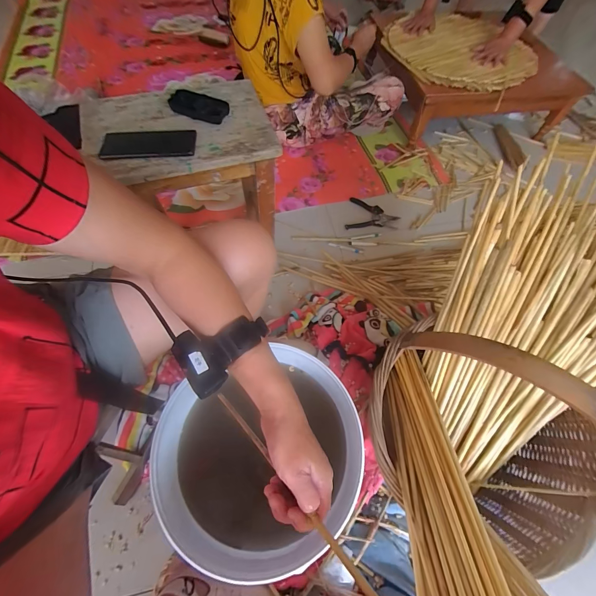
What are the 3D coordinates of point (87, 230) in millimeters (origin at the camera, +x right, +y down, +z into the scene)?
(-169, -54, 231)

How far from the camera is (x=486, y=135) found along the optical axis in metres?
1.351

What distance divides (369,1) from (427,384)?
2145 mm

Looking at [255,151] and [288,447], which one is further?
[255,151]

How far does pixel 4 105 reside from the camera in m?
0.171

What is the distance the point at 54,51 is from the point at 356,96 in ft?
5.290

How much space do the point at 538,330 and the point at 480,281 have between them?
0.128 metres

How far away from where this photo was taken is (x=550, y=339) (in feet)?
1.656

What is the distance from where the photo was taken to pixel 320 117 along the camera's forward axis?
1101 mm

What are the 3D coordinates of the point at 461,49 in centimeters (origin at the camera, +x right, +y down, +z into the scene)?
(65.1, -98.9, 115.1)

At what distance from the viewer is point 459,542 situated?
38.0 centimetres

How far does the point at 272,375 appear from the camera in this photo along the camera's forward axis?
0.322m

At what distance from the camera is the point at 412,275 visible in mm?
926

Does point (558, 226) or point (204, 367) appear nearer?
point (204, 367)

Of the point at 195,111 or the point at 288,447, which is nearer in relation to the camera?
the point at 288,447

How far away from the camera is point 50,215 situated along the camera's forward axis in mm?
205

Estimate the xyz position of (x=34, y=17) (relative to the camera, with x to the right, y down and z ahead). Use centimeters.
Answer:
(-137.9, -146.5, 150.9)

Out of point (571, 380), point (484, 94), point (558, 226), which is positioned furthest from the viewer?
point (484, 94)

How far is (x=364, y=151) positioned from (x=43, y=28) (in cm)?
176.4

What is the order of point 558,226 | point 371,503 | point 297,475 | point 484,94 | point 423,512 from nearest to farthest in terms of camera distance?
point 297,475 < point 423,512 < point 558,226 < point 371,503 < point 484,94

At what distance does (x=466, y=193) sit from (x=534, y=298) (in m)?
0.833

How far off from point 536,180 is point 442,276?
458 millimetres

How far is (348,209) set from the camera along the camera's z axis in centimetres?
108.0
